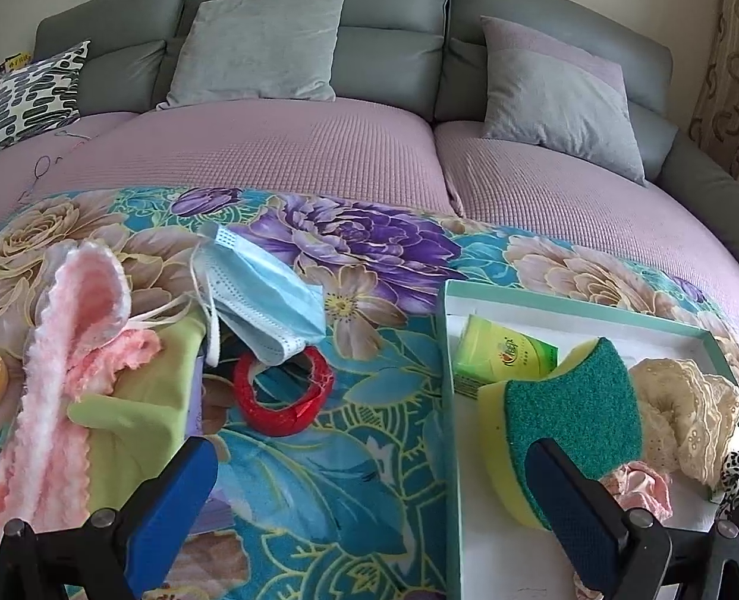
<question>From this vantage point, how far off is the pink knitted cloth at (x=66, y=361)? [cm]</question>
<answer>13.9 cm.</answer>
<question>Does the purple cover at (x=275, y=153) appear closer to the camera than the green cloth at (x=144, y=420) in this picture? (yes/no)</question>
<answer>No.</answer>
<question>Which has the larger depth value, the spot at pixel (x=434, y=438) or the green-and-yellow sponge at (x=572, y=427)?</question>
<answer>The spot at pixel (x=434, y=438).</answer>
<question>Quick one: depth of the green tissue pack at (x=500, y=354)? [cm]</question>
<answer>19.9 cm.</answer>
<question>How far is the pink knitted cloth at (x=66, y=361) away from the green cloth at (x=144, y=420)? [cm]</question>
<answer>5.8 cm.</answer>
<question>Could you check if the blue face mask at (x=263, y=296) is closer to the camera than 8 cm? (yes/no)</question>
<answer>No.</answer>
